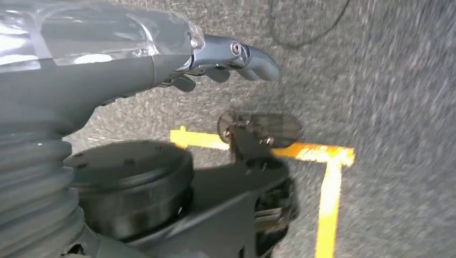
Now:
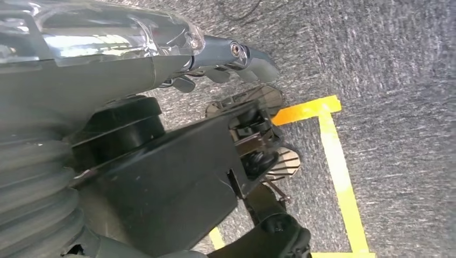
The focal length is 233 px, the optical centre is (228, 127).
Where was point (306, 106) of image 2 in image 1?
[320, 148]
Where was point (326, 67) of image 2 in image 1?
[354, 120]
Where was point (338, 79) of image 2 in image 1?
[361, 135]
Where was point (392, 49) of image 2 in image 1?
[427, 125]
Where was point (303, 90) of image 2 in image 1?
[323, 132]
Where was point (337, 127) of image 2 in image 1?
[343, 178]
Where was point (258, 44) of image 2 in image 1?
[295, 72]
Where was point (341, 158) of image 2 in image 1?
[335, 206]
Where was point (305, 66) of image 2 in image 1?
[334, 111]
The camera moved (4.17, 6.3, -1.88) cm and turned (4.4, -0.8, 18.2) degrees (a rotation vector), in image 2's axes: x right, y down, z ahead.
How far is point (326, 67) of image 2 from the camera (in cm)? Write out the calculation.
In image 1: (354, 120)
Lens distortion: small
Corrected for the turn = (354, 120) rotated by (-4.4, 0.8, -18.2) degrees = (352, 98)
Parallax in y = 98 - 67 = 31 px
Pixels from centre = 98 - 127 = -29 px
Depth = (focal length · move down - pixels from centre · move ahead) / parallax = (233 · 6.3 - (-29) · (-1.88)) / 31 = (1467.9 - 54.52) / 31 = 1413.38 / 31 = 45.6 cm
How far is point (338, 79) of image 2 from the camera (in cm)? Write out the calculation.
In image 1: (361, 135)
Lens distortion: small
Corrected for the turn = (361, 135) rotated by (-4.4, 0.8, -18.2) degrees = (364, 110)
Parallax in y = 110 - 79 = 31 px
Pixels from centre = 110 - 127 = -17 px
Depth = (focal length · move down - pixels from centre · move ahead) / parallax = (233 · 6.3 - (-17) · (-1.88)) / 31 = (1467.9 - 31.96) / 31 = 1435.94 / 31 = 46.3 cm
